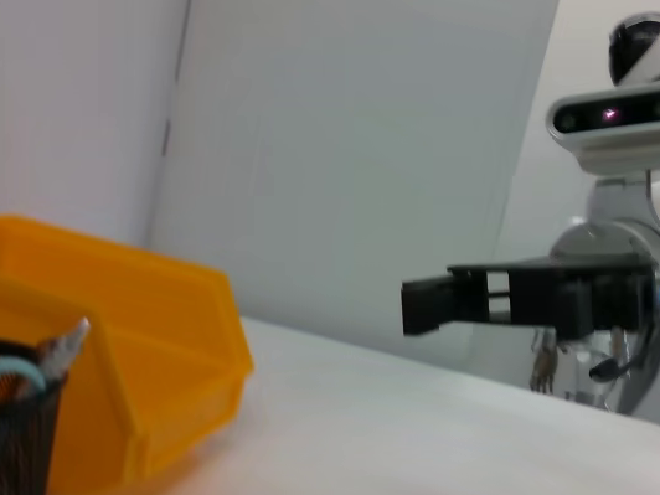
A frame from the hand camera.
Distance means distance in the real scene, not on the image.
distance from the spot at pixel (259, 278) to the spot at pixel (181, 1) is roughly 32.1 cm
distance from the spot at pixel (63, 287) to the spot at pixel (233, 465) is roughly 17.8 cm
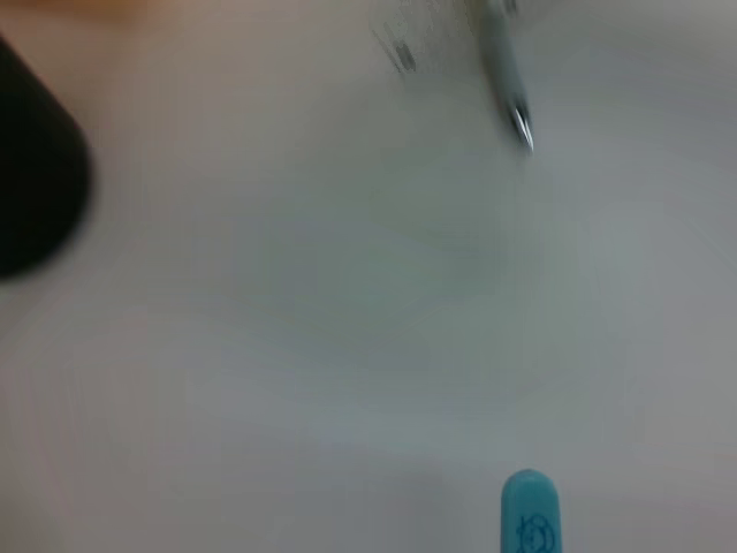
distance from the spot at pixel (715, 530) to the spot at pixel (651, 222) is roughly 11.7 cm
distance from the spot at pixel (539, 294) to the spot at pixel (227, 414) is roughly 13.0 cm
